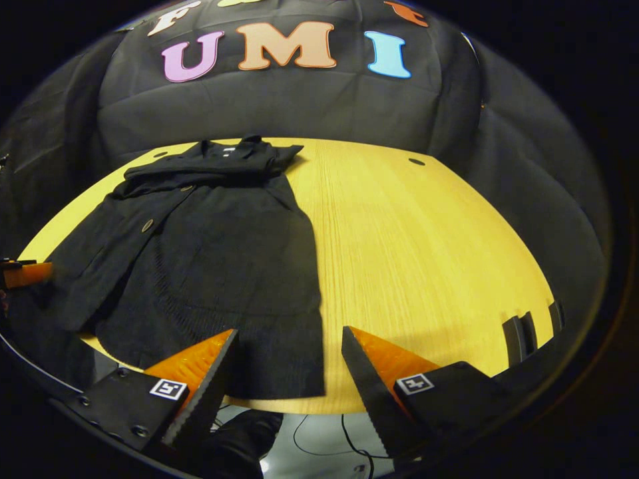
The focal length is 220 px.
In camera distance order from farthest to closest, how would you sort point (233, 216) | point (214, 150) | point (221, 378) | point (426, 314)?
point (214, 150), point (233, 216), point (426, 314), point (221, 378)

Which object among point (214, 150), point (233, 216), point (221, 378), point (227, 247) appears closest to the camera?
point (221, 378)

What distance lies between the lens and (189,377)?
69mm

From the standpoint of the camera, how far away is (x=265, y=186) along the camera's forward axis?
1.186 ft

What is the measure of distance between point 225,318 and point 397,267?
0.180 meters

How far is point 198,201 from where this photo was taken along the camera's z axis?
30.4 cm

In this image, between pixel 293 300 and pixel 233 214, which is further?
pixel 233 214

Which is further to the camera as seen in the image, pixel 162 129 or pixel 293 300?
pixel 162 129

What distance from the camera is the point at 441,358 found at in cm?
14.0

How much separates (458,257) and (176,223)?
38.6cm

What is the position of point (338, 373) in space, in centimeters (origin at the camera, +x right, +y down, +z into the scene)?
(1.8, 10.8, 13.1)

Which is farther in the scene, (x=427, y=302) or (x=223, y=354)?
(x=427, y=302)

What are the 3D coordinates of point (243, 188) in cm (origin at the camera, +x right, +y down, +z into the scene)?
(-12.5, -10.2, 35.2)

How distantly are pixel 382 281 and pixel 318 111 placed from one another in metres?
0.759

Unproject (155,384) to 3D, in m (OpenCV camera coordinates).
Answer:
(-0.065, 0.067, 0.051)

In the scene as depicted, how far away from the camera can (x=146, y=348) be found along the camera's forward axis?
115mm

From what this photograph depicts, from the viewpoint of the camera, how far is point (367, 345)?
0.117m

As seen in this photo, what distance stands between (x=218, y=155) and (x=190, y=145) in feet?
0.961

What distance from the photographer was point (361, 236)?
26.6 cm

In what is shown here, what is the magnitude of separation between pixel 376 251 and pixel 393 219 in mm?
93

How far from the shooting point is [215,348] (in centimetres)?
10.4

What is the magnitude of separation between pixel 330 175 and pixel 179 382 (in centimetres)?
43.5

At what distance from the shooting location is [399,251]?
249 mm
